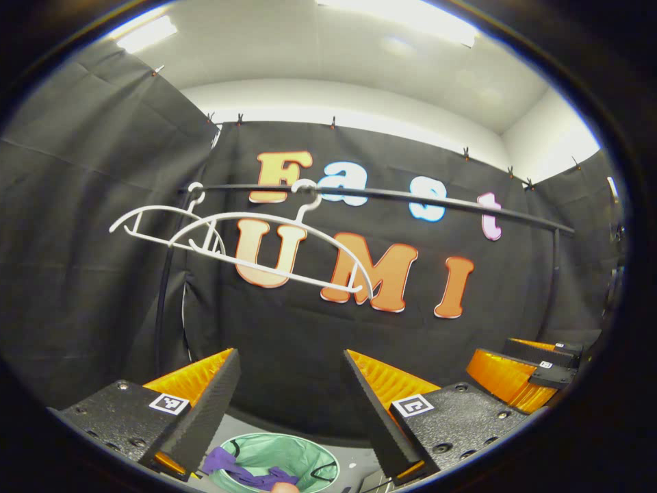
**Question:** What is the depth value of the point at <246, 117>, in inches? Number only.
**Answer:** 43.5

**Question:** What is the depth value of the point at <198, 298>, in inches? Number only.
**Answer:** 35.6

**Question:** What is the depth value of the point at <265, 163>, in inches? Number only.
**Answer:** 39.6

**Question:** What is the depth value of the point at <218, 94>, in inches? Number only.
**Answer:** 69.7

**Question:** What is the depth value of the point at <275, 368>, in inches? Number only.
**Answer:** 32.4

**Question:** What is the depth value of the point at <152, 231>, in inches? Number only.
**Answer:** 27.2

